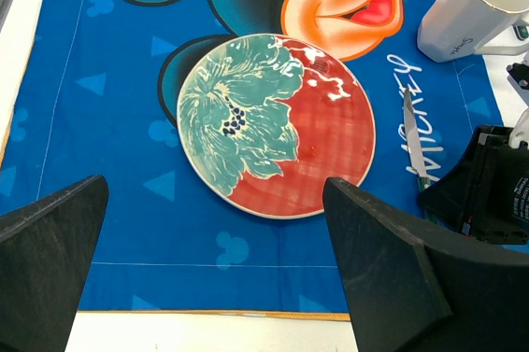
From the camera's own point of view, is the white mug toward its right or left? right
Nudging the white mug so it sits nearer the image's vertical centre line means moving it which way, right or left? left
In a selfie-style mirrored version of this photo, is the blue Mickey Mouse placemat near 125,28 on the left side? no
